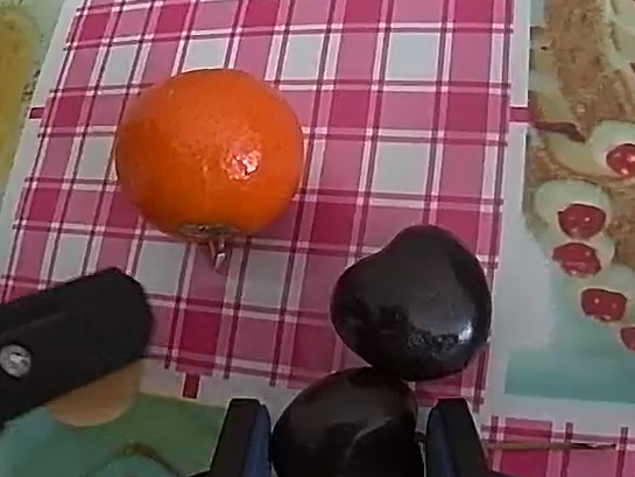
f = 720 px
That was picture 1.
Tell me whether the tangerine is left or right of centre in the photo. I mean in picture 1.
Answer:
left
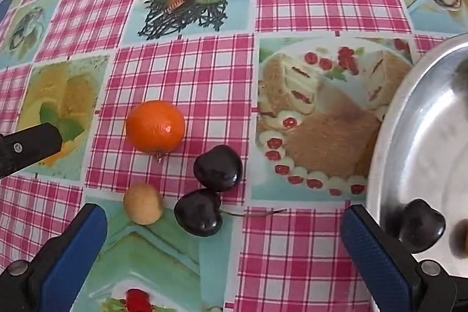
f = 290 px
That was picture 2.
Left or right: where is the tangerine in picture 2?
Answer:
left
